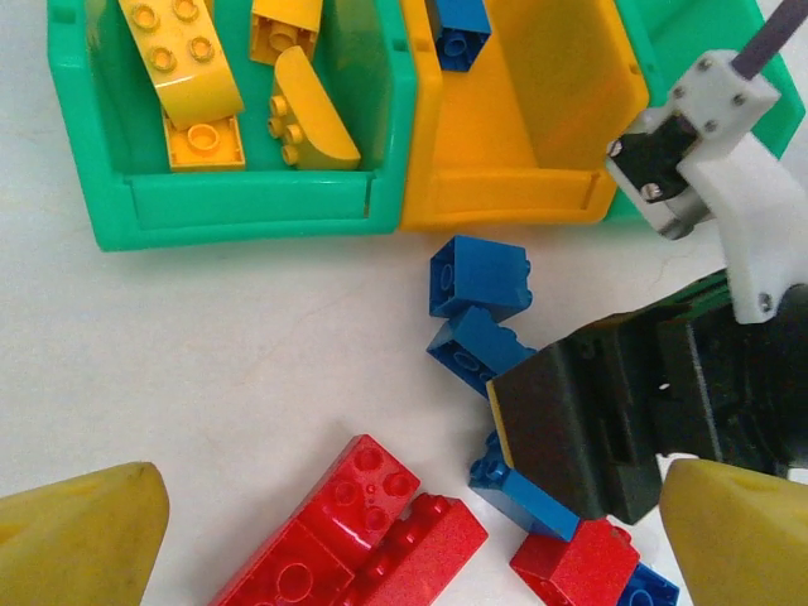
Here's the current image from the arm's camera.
Query: How long does the blue lego at <477, 272> measure from end to end?
(A) 0.02 m (B) 0.05 m
Result: B
